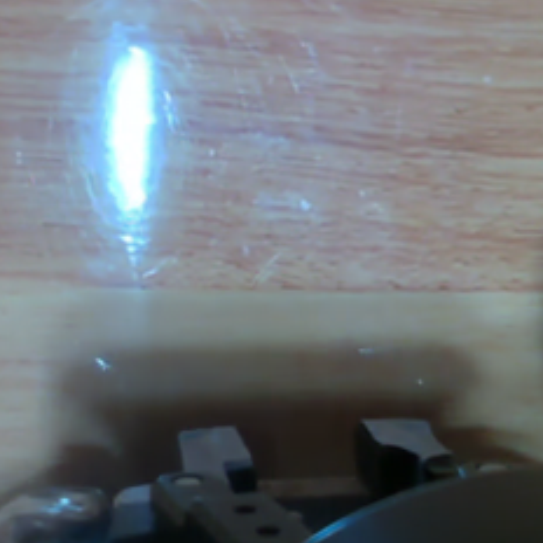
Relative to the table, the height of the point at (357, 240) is 0 millimeters.
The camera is 246 millimeters above the table.
